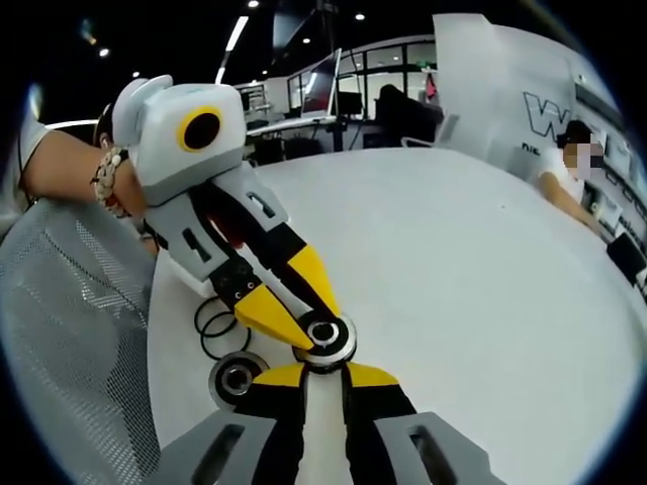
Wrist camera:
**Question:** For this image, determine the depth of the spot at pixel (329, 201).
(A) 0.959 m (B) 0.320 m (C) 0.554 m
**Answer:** B

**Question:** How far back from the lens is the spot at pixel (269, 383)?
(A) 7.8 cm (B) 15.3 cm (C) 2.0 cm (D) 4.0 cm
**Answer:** A

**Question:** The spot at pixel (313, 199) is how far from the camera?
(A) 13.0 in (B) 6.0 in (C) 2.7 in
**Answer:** A

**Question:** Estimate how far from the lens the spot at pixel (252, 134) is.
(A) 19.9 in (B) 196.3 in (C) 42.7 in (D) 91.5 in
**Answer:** A

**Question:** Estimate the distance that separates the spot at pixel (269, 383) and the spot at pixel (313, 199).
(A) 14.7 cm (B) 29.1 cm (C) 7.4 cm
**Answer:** B

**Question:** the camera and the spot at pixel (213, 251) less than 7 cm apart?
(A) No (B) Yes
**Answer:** A

